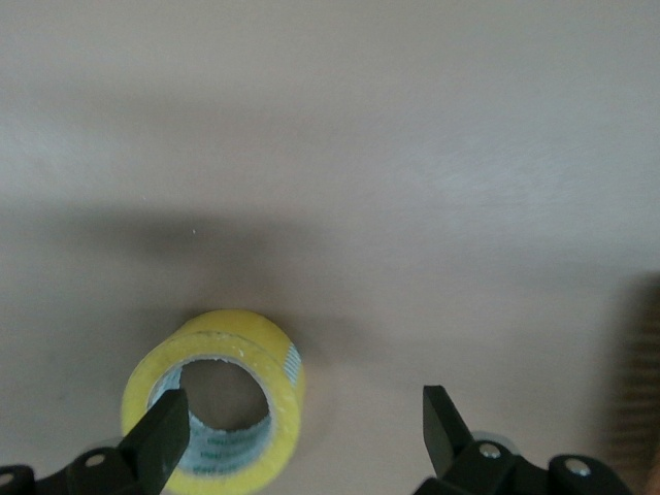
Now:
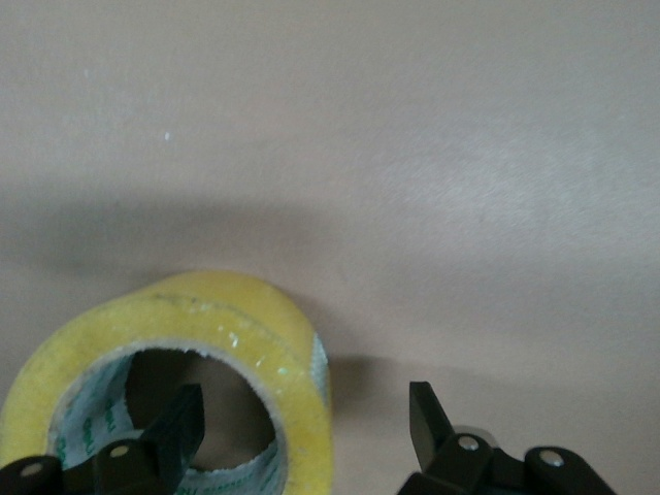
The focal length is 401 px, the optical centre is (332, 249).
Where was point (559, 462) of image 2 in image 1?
on the gripper
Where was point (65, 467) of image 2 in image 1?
on the gripper
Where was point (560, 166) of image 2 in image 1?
[436, 231]
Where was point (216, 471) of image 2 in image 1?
[237, 431]
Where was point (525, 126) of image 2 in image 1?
[411, 208]
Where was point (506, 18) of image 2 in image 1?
[394, 144]
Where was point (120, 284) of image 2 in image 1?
[171, 320]
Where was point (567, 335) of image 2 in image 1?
[451, 334]
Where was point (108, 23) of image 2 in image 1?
[154, 165]
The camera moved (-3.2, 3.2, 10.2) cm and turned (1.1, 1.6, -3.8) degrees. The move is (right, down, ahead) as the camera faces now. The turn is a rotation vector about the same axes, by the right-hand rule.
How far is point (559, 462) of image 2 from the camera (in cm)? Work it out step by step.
Match in image 1: it moves with the camera, so can't triangulate
Depth ~ 9.6 cm
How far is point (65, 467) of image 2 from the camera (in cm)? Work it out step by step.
Match in image 1: it moves with the camera, so can't triangulate
Depth ~ 12.7 cm
